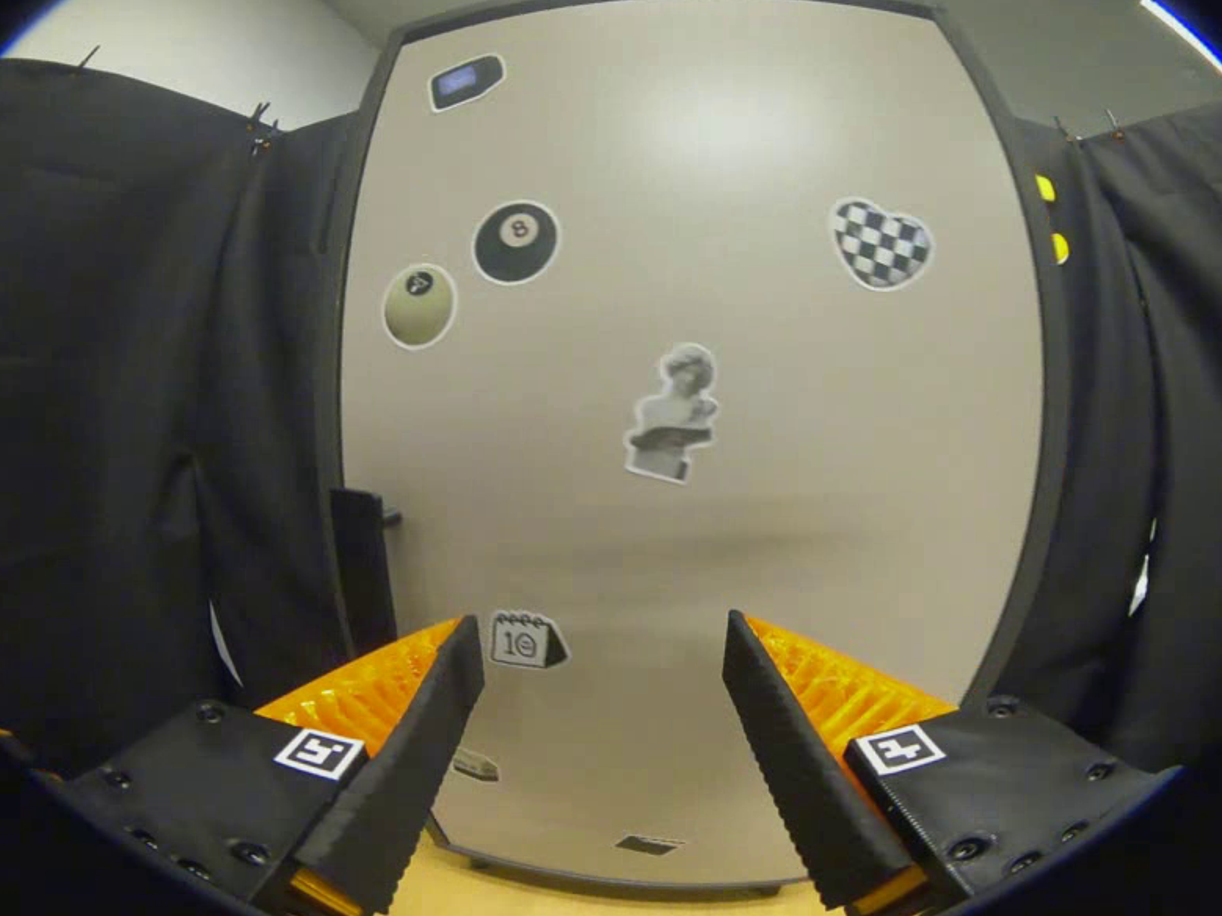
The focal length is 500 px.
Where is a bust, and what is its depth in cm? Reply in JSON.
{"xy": [675, 414], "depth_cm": 21.4}
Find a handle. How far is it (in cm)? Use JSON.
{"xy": [361, 571], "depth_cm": 21.3}
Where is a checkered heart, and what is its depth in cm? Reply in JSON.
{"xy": [880, 242], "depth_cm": 18.9}
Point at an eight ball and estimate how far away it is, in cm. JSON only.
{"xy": [515, 242], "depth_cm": 22.9}
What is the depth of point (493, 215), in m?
0.23
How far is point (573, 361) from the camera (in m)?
0.22
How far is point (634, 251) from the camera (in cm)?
21.5
